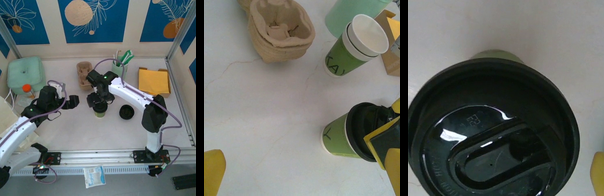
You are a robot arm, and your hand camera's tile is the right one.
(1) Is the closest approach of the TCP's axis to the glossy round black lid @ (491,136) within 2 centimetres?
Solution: yes
